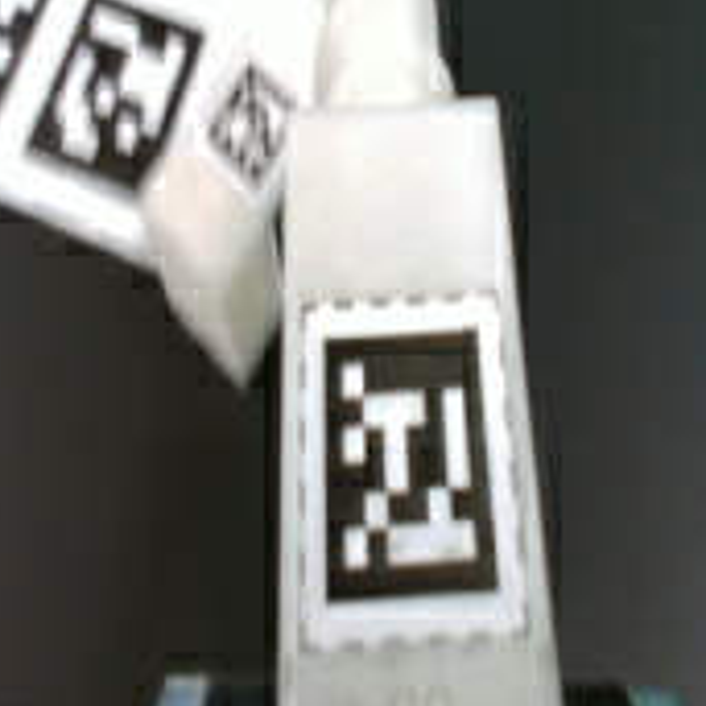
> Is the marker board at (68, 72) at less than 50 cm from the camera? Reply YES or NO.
YES
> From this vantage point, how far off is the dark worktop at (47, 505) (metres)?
Approx. 0.183 m
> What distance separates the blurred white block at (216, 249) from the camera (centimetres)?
Approx. 16.8 cm
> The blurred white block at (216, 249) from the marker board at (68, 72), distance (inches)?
Approx. 3.6 in
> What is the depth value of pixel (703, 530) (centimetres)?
Approx. 17.4 cm
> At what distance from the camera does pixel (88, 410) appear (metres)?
Approx. 0.191 m
